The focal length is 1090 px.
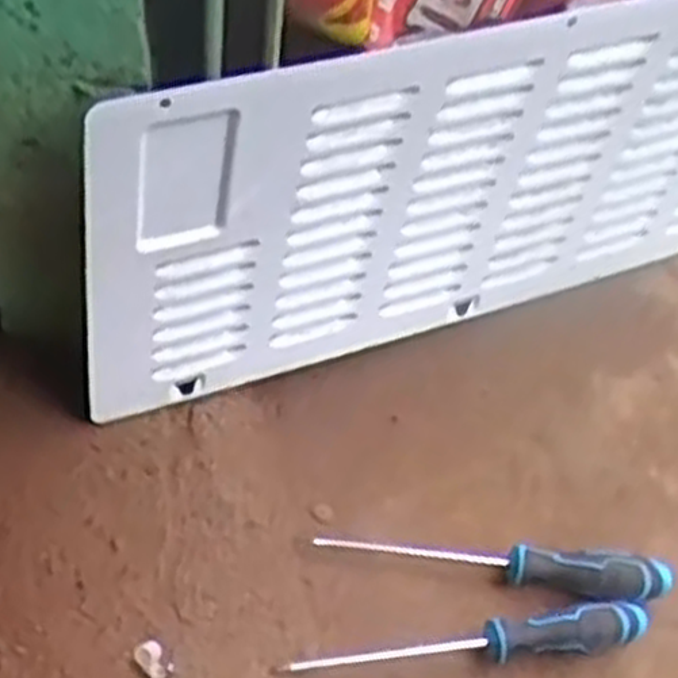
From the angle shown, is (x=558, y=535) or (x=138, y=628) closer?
(x=138, y=628)

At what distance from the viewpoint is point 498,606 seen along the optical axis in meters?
0.77

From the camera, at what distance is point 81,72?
1.922 ft

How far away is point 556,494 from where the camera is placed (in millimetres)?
830

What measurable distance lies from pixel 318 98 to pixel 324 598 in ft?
1.09

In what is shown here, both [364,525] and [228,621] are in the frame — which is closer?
[228,621]

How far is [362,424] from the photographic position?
0.81m

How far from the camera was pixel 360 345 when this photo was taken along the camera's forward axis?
2.727ft

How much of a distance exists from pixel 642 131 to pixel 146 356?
37.9 centimetres

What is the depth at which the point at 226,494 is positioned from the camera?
0.75 m

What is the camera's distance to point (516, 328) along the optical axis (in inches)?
34.93

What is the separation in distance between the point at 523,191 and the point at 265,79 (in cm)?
26.6

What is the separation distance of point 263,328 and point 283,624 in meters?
0.21

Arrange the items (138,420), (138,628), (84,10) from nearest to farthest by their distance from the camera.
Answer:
1. (84,10)
2. (138,628)
3. (138,420)

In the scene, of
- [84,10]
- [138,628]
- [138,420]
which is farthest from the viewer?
[138,420]

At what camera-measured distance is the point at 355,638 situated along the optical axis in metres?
0.72

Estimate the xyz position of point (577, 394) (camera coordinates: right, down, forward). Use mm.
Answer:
(185, 45, 870)

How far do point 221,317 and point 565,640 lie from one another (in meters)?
0.32

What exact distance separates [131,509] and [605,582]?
1.089ft

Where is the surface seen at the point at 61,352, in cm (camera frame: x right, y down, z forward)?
(-19.6, 0.9, 76.1)

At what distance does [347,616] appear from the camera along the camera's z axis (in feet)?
2.41

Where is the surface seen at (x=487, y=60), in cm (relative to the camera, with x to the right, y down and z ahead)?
(8.5, -16.0, 67.6)

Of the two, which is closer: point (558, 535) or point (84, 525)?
point (84, 525)
